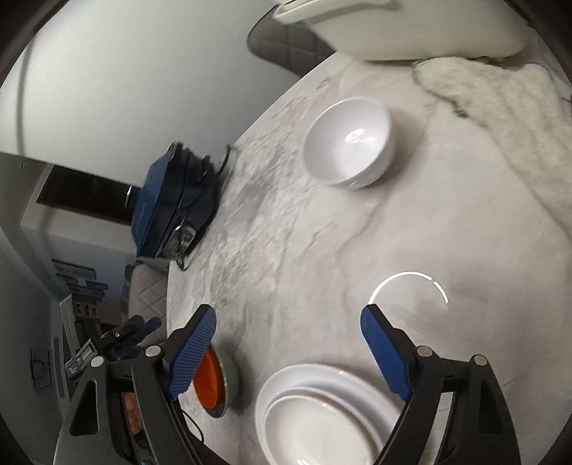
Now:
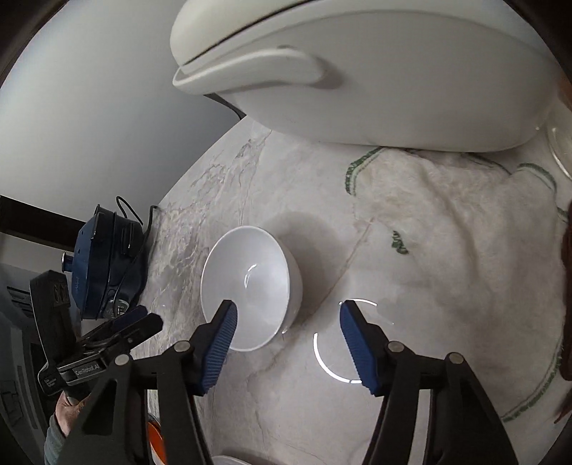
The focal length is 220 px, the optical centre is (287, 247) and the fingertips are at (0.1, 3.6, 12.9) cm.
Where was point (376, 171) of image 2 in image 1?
[433, 66]
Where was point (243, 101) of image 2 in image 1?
[331, 30]
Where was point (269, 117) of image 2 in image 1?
[351, 42]
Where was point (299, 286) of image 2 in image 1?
[392, 142]
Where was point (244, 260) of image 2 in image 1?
[345, 129]
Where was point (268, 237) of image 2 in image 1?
[370, 103]
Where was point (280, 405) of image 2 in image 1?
[375, 271]
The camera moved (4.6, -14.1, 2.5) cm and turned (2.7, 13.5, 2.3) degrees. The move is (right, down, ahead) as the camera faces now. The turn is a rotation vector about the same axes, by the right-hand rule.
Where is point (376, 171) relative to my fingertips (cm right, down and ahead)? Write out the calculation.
Same point in image 1: (433, 66)
Lens distortion: too large to triangulate
Depth ≈ 15.2 cm
Right of the camera ≈ 6.9 cm
Down from the camera ≈ -5.8 cm
Offset = (right, down, depth) − fingertips = (6.9, -5.8, 15.2) − (0.1, 3.6, 12.9) = (6.8, -9.4, 2.3) cm
Between the fingers? no
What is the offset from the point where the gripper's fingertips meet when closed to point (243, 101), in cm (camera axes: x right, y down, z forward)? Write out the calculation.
Same point in image 1: (331, 30)
Lens distortion: too large to triangulate
Depth ≈ 15.2 cm
Right of the camera ≈ -3.7 cm
Down from the camera ≈ -12.2 cm
Offset = (right, down, depth) − fingertips = (-3.7, -12.2, 15.2) − (0.1, 3.6, 12.9) = (-3.8, -15.8, 2.3) cm
Between the fingers? no
